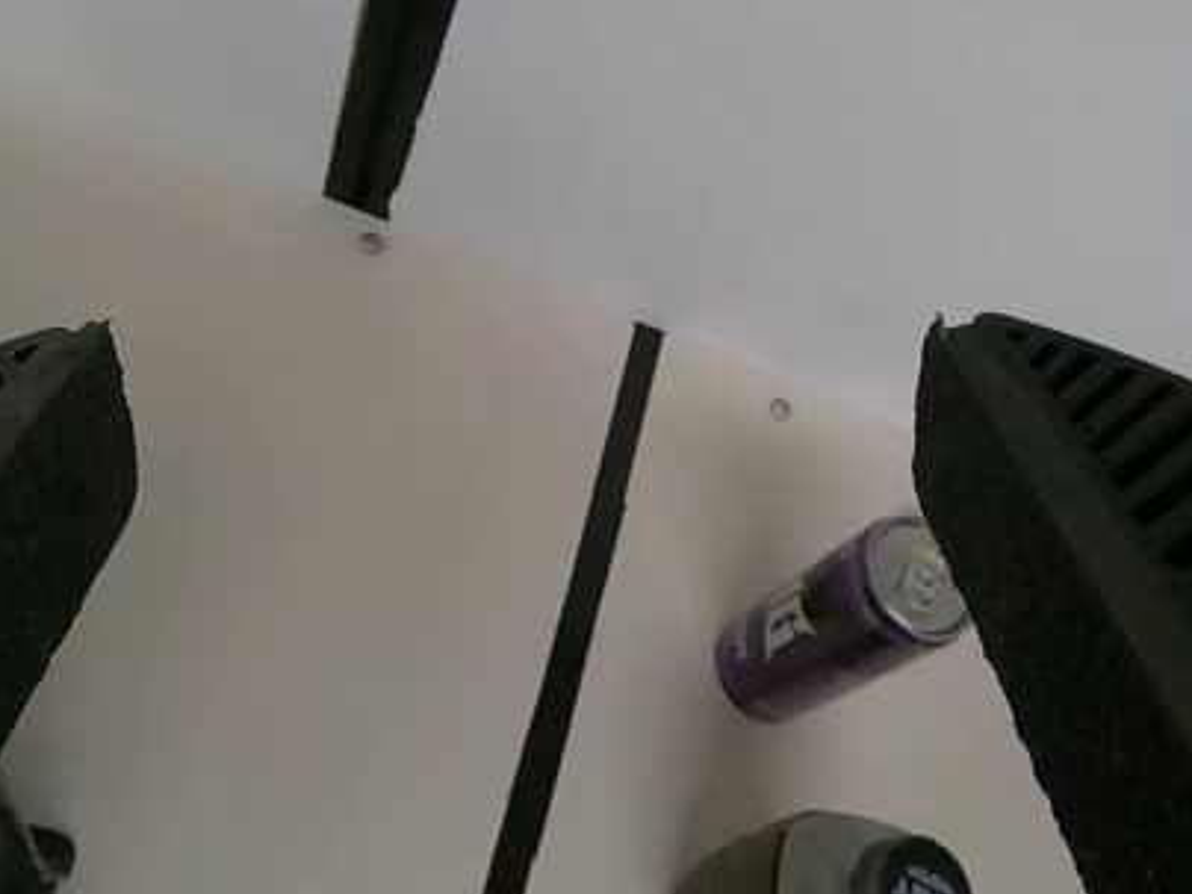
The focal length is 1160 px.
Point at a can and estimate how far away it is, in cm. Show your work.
Location: (877, 603)
Edges: (806, 569), (863, 683)
Span in the image = sqrt((863 - 806)**2 + (683 - 569)**2) = 127 px
True span ~ 5.3 cm
Distance = focal length * true span / span in the image = 1160 * 5.3 / 127 = 48.4 cm
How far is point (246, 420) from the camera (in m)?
0.576
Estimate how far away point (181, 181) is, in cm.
63.7
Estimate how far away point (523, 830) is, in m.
0.517
